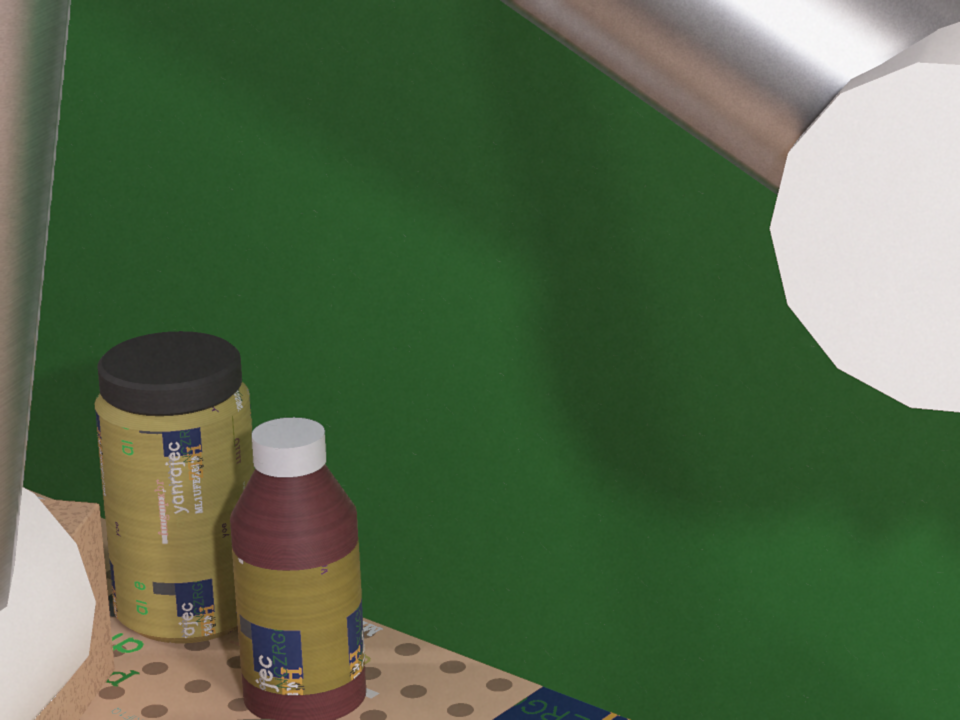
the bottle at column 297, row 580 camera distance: 1.16 m
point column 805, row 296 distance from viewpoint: 0.75 m
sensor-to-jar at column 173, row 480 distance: 1.22 m
